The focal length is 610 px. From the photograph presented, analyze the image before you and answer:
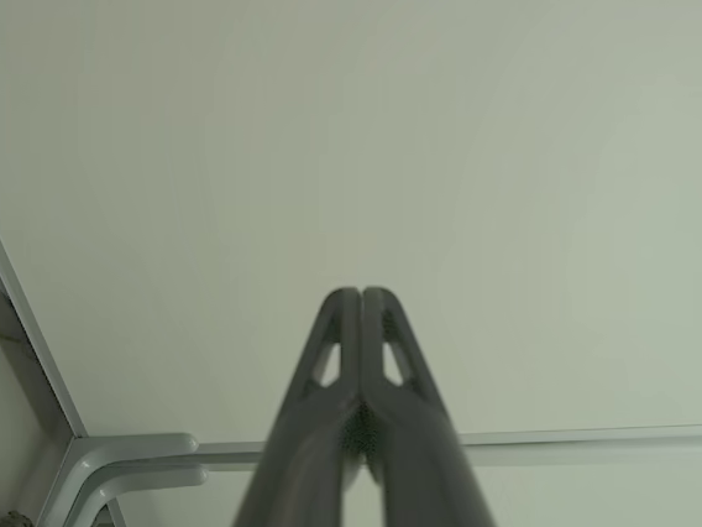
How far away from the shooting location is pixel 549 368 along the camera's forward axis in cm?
80.6

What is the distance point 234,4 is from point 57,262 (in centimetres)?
37.9

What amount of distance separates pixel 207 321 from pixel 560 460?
533mm

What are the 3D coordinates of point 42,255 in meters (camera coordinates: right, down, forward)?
(-0.363, -0.010, 0.726)

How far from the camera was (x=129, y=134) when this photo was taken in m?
0.64

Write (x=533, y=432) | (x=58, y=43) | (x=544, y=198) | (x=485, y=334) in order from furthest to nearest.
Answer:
(x=533, y=432) > (x=485, y=334) > (x=544, y=198) > (x=58, y=43)

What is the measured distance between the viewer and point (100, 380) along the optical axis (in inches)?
33.17

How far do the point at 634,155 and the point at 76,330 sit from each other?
701 millimetres

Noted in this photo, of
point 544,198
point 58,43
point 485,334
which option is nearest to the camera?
point 58,43

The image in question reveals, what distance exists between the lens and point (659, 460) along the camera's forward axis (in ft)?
2.77

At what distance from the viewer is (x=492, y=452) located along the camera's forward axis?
2.902 feet

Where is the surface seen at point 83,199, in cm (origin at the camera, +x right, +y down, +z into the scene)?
(-29.7, -7.1, 68.3)

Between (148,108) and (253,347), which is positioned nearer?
(148,108)

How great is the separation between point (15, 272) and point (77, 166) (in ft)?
0.59

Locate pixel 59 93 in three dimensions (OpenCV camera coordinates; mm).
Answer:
(-291, -170, 614)

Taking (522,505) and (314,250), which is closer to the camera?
(314,250)

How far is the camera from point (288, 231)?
2.286ft

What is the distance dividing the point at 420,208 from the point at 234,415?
42.0 centimetres

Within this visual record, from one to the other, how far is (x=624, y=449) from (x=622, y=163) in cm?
44.6

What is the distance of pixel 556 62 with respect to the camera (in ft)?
1.90

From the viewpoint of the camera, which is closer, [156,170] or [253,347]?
[156,170]

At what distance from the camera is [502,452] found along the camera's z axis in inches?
34.84

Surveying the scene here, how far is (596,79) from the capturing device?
0.59 meters
